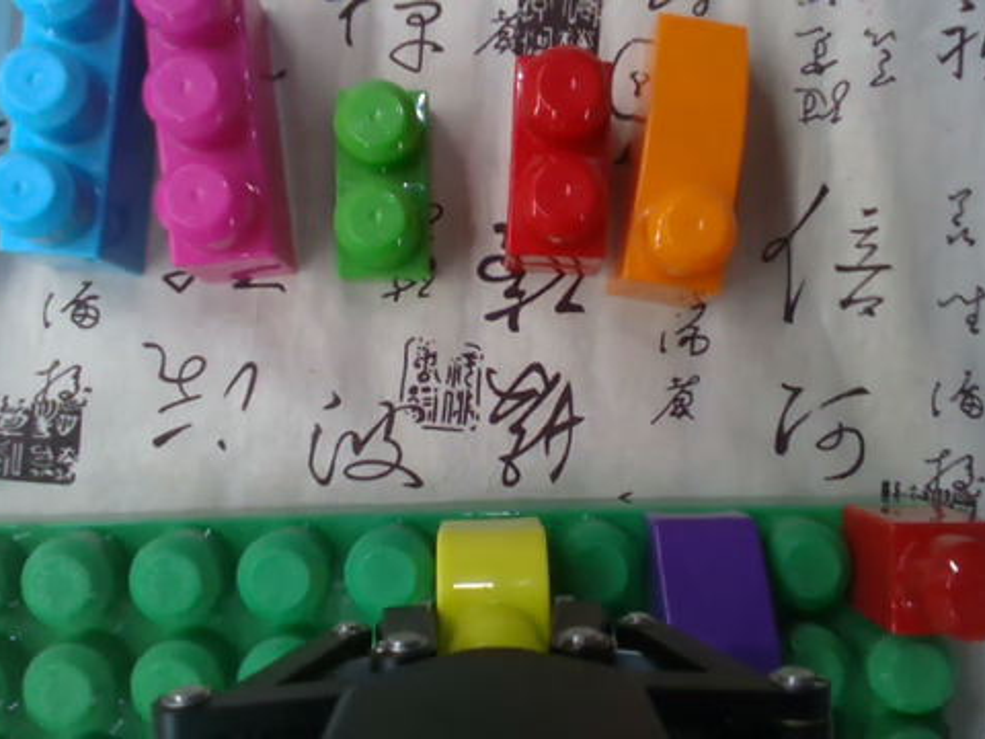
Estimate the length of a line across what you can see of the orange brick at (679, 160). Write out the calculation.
Real span ≈ 3.1 cm
Opposite edges: (643, 153), (740, 172)
Span in the image = sqrt((740 - 643)^2 + (172 - 153)^2) = 99 px
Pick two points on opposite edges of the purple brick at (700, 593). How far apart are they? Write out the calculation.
Real span ≈ 3.4 cm
Opposite edges: (649, 595), (768, 592)
Span in the image = sqrt((768 - 649)^2 + (595 - 592)^2) = 119 px
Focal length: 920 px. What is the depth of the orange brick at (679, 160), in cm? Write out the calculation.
Distance = focal length * real span / span in the image = 920 * 3.1 / 99 = 28.8 cm
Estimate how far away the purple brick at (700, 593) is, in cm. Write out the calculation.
Distance = focal length * real span / span in the image = 920 * 3.4 / 119 = 26.3 cm
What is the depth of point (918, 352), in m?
0.323
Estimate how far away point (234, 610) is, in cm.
28.6
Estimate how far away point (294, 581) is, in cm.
27.5
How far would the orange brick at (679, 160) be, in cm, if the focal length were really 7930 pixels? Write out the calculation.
Distance = focal length * real span / span in the image = 7930 * 3.1 / 99 = 248.3 cm
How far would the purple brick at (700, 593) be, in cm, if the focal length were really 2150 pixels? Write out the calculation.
Distance = focal length * real span / span in the image = 2150 * 3.4 / 119 = 61.4 cm
